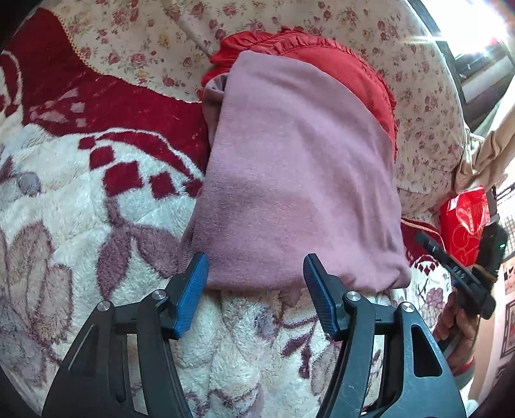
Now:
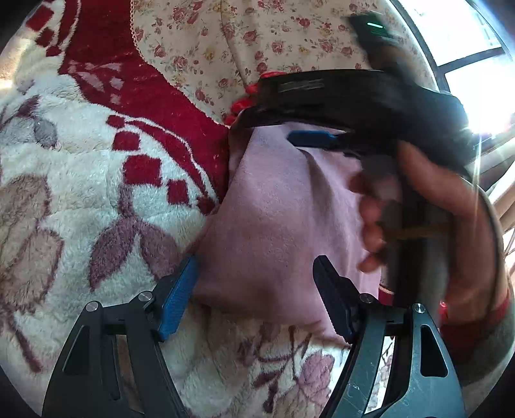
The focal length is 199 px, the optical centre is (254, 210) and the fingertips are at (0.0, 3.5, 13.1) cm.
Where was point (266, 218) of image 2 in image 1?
[253, 186]
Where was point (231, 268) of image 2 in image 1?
[229, 247]
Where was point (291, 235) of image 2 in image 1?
[284, 196]
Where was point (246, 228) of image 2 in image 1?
[234, 202]
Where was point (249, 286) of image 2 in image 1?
[252, 261]
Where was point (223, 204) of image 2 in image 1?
[205, 184]
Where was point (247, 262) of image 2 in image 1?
[244, 237]
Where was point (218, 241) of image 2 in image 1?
[209, 223]
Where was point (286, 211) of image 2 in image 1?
[273, 172]
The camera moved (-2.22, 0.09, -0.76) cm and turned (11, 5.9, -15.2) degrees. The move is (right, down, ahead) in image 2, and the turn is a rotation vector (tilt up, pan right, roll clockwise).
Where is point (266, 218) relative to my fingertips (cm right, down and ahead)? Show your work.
Match in image 1: (253, 186)
Lens distortion: small
Corrected for the turn = (253, 186) rotated by (-11, -5.9, 15.2) degrees = (234, 222)
Disparity in x = 234 - 266 = -32 px
Pixels from centre = 234 - 254 = -20 px
Depth = (focal length · move right - pixels from centre · move ahead) / disparity = (199 · (-2.22) - (-20) · (-0.76)) / (-32) = (-441.78 - 15.2) / (-32) = -456.98 / (-32) = 14.3 cm
Right of the camera = (x - centre x) · depth / focal length = (266 - 254) · 14.3 / 199 = 0.9 cm
Down from the camera = (y - centre y) · depth / focal length = (218 - 210) · 14.3 / 199 = 0.6 cm
From the fingertips = (right, down, depth) - fingertips = (0.9, 0.6, 14.3) - (0.0, 3.5, 13.1) = (0.9, -2.9, 1.2) cm
Between the fingers? no
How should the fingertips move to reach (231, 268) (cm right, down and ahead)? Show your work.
Match in image 1: (229, 247)
Lens distortion: small
Corrected for the turn = (229, 247) rotated by (-11, -5.9, 15.2) degrees = (191, 278)
Disparity in x = 191 - 231 = -40 px
Pixels from centre = 191 - 254 = -63 px
Depth = (focal length · move right - pixels from centre · move ahead) / disparity = (199 · (-2.22) - (-63) · (-0.76)) / (-40) = (-441.78 - 47.88) / (-40) = -489.66 / (-40) = 12.2 cm
Right of the camera ≈ -1.5 cm
Down from the camera ≈ 3.7 cm
From the fingertips = (right, down, depth) - fingertips = (-1.5, 3.7, 12.2) - (0.0, 3.5, 13.1) = (-1.5, 0.2, -0.9) cm
Between the fingers? yes
